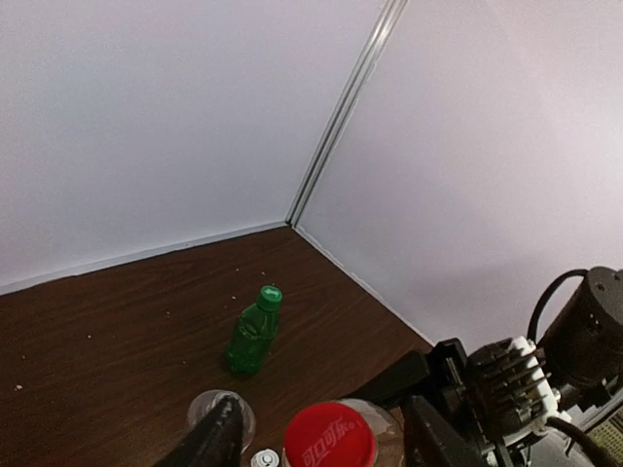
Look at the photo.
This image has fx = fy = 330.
<question>If you had to nudge the green bottle at pixel (256, 328) into the gripper's reach, which direction, right or left, in the camera frame would you nudge it?</question>
<answer>right</answer>
<question>Moving the red cap at pixel (327, 435) and the green bottle at pixel (256, 328) only sideways so that one eclipses the other as seen from the camera, which gets eclipsed, the red cap at pixel (327, 435) or the green bottle at pixel (256, 328)?</question>
<answer>the green bottle</answer>
